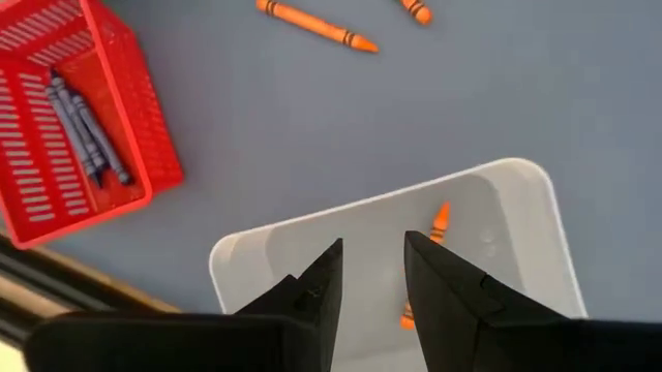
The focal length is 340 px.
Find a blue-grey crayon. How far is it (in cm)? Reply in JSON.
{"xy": [69, 128], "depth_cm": 26.7}
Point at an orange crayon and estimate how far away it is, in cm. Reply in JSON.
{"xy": [357, 44], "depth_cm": 22.8}
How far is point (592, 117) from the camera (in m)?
0.213
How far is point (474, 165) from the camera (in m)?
0.229
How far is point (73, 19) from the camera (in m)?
0.235
